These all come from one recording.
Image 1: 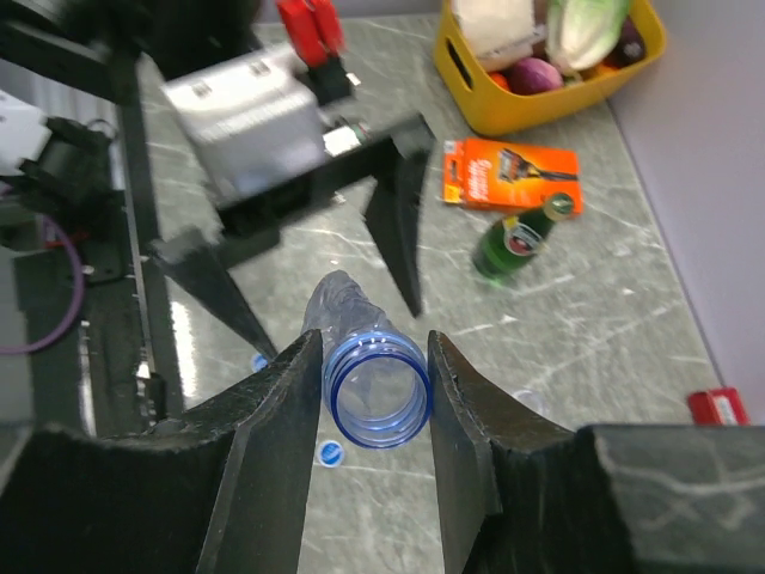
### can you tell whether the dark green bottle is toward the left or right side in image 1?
right

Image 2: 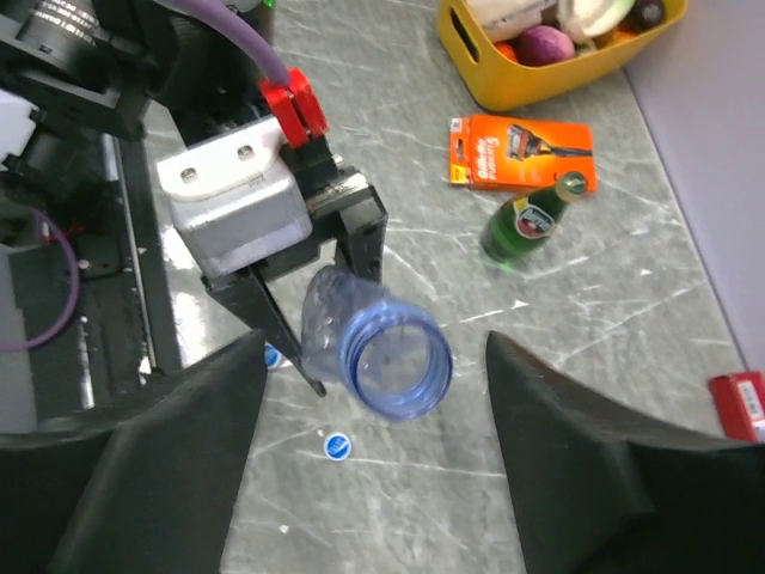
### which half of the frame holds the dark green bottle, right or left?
right

